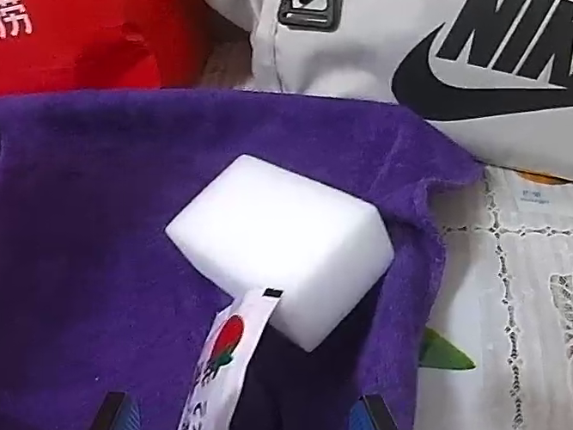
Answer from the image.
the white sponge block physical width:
50 millimeters
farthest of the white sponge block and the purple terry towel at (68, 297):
the purple terry towel
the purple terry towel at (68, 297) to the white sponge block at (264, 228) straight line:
108 millimeters
